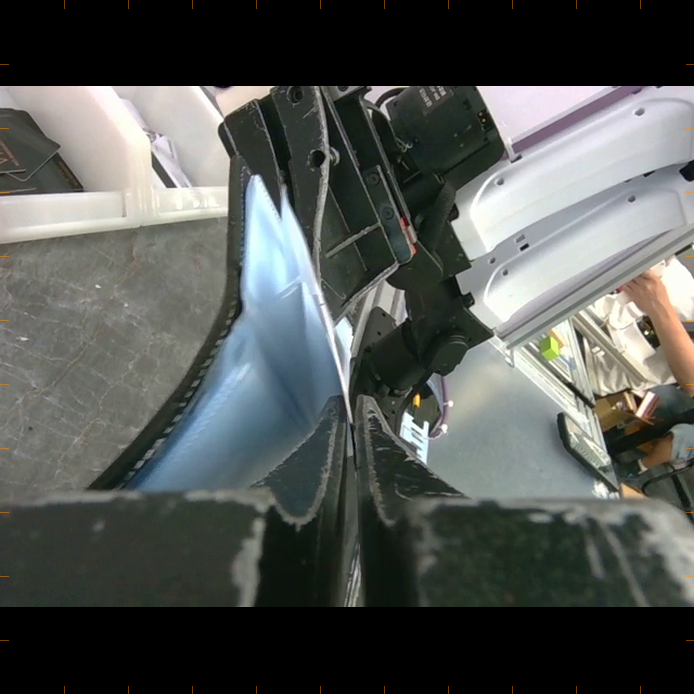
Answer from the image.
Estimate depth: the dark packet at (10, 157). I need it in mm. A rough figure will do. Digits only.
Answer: 347
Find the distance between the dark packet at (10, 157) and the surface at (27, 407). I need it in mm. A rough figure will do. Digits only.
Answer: 193
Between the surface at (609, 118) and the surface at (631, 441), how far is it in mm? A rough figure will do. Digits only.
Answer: 3419
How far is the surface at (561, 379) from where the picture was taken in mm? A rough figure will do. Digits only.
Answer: 923
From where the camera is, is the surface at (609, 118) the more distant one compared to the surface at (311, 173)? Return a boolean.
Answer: true
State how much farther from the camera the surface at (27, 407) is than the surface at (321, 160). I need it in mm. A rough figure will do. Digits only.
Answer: 75
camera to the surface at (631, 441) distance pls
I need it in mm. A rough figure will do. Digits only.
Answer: 3115
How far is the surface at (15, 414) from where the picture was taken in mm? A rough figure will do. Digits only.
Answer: 282
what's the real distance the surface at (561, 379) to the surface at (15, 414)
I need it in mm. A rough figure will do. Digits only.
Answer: 897
